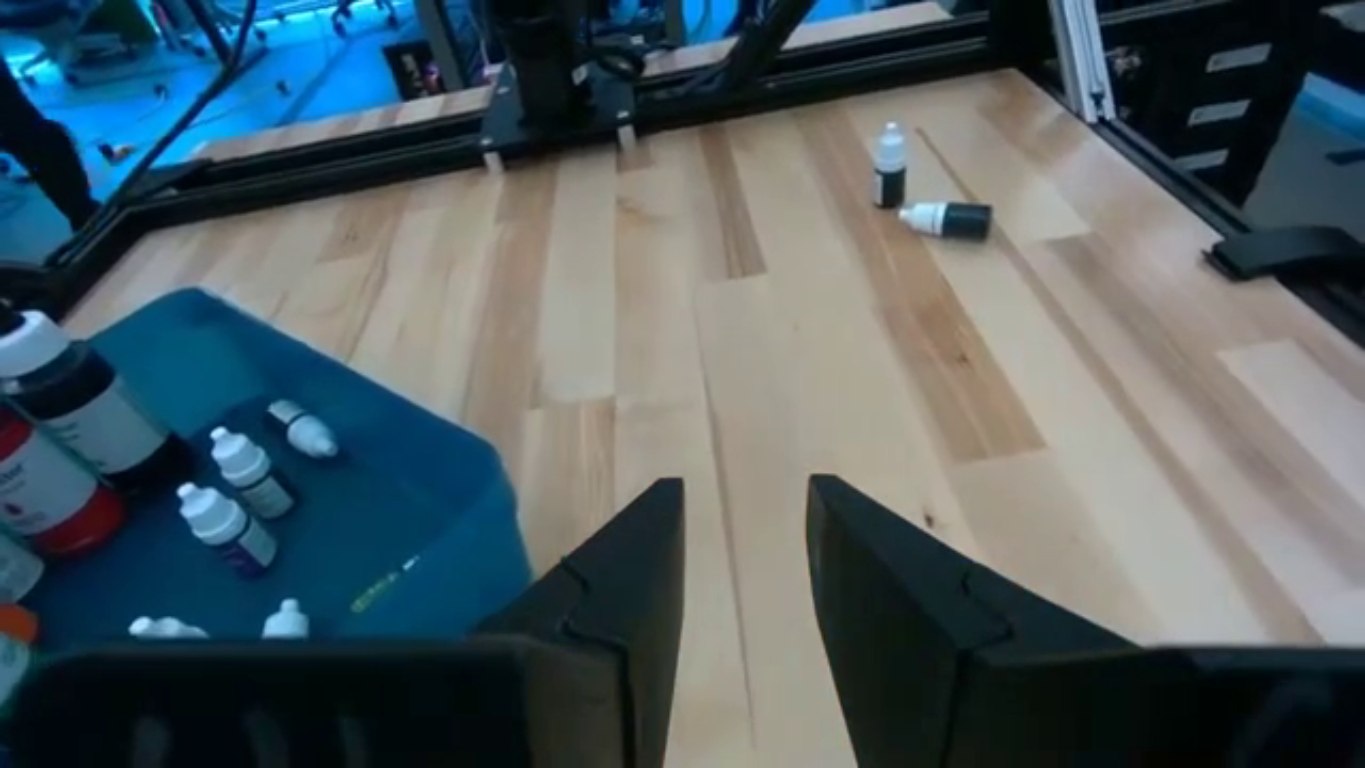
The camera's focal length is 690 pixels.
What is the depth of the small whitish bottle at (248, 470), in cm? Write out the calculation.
Actual size ≈ 4.7 cm
Opposite edges: (214, 429), (284, 512)
Apparent size = √((284 - 214)² + (512 - 429)²) = 109 px
Distance from the camera = focal length × actual size / apparent size = 690 × 4.7 / 109 = 29.8 cm
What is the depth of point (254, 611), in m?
0.28
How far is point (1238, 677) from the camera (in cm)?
3.5
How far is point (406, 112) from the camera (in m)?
0.67
